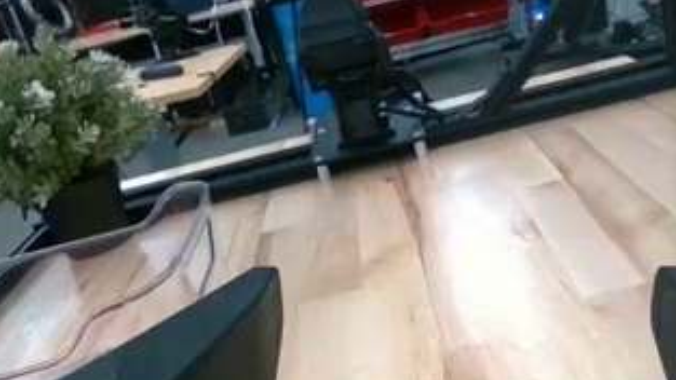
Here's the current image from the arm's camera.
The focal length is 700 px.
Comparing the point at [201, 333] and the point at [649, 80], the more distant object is the point at [649, 80].
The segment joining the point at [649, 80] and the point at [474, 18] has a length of 114 in.
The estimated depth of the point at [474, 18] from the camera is 137 in.
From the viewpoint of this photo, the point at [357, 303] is 19 in away.
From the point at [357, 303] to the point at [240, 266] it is 6 in.
